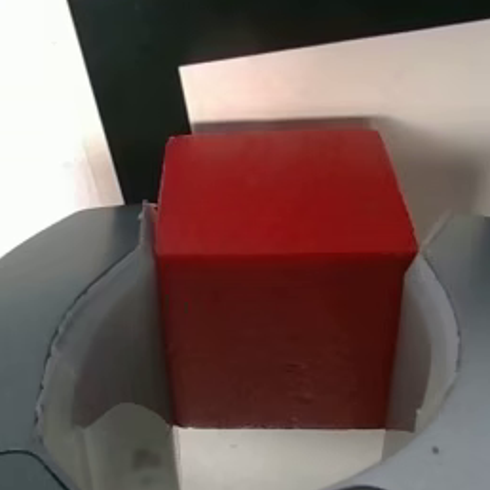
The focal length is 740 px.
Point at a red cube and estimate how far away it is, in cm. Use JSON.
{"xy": [285, 234], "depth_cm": 11.0}
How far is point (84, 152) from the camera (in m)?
0.160
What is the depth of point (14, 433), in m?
0.077
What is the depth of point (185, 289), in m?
0.111
